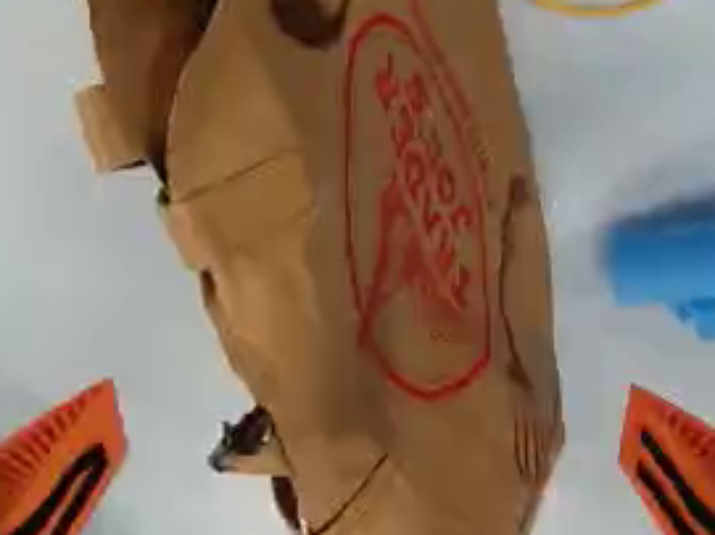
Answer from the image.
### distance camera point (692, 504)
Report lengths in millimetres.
It's roughly 139 mm from the lens.

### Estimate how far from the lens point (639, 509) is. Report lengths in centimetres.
Roughly 57.7 cm from the viewpoint.

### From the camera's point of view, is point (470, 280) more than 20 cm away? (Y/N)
Y

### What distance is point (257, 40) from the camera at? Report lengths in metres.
Roughly 0.166 m from the viewpoint.

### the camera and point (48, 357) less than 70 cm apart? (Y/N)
Y

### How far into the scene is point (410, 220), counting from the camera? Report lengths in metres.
Approximately 0.288 m.

